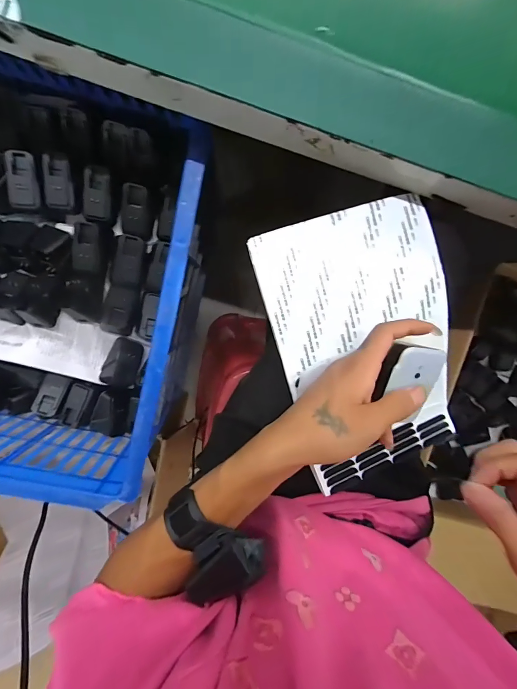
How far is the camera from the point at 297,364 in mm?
338

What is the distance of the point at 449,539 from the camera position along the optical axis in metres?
0.40

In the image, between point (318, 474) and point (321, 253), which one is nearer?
point (321, 253)

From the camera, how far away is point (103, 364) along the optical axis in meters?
0.48

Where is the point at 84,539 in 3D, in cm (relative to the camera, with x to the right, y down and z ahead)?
(-37.7, 42.3, 75.3)

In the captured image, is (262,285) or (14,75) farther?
(14,75)

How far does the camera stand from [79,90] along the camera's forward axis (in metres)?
0.40

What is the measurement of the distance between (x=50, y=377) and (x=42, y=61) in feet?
1.22

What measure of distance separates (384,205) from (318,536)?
31.6 centimetres

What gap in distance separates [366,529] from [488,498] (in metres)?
0.13

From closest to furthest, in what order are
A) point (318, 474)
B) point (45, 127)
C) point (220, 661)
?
point (220, 661) < point (318, 474) < point (45, 127)

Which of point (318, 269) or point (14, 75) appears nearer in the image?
point (318, 269)

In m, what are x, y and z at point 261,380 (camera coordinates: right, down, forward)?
(0.003, 0.040, 0.379)

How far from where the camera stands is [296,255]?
12.59 inches

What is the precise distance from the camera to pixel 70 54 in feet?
0.93

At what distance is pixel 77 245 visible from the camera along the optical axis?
0.43m

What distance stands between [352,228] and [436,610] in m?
0.33

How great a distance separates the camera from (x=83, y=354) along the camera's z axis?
0.49m

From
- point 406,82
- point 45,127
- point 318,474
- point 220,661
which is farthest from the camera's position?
point 45,127

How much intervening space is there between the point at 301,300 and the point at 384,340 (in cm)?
8.9

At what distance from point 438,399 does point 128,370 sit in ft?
1.27

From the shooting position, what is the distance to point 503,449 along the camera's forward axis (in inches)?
11.41

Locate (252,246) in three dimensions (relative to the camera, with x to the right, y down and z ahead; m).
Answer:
(-0.006, -0.091, 0.322)
